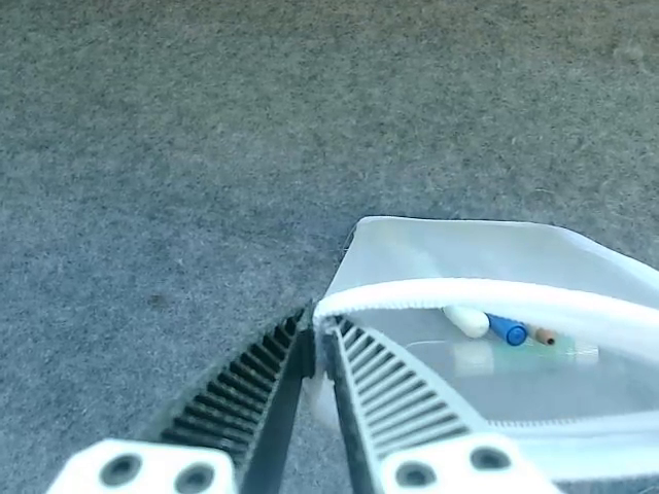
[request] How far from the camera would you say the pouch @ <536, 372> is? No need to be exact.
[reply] 25 centimetres
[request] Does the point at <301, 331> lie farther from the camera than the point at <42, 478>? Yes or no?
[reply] no
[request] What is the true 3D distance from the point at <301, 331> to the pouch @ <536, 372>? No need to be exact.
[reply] 17 centimetres
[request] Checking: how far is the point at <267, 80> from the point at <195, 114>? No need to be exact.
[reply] 5 centimetres
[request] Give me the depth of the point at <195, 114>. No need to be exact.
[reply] 31 centimetres
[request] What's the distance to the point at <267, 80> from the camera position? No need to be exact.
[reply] 32 centimetres
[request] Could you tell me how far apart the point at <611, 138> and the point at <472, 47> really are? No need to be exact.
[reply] 11 centimetres
